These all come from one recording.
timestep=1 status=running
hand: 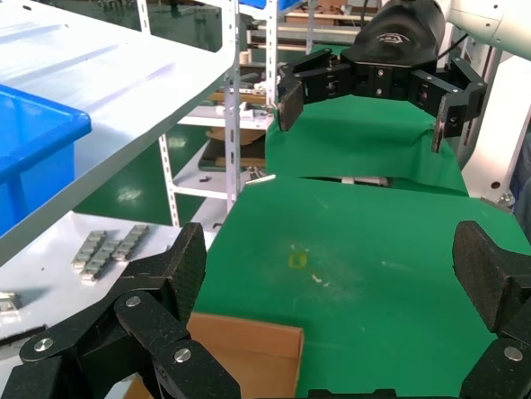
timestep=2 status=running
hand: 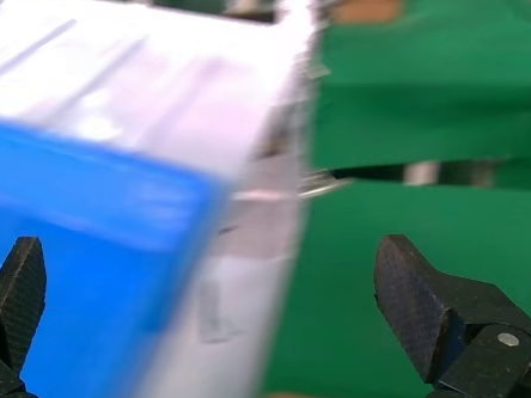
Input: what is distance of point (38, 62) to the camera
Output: about 58.2 cm
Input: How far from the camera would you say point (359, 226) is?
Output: about 82.9 cm
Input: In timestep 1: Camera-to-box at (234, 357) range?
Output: about 51.8 cm
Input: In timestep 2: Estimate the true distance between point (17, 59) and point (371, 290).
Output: about 53.6 cm
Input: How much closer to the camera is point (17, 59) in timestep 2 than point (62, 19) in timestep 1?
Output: 14.6 cm
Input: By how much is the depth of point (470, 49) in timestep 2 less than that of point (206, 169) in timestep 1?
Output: 69.3 cm
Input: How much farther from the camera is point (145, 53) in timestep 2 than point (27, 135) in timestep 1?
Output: 26.1 cm
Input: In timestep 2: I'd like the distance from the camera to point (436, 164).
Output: about 135.5 cm
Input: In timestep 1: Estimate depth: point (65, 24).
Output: about 72.9 cm
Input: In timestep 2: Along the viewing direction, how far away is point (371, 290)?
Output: about 71.9 cm
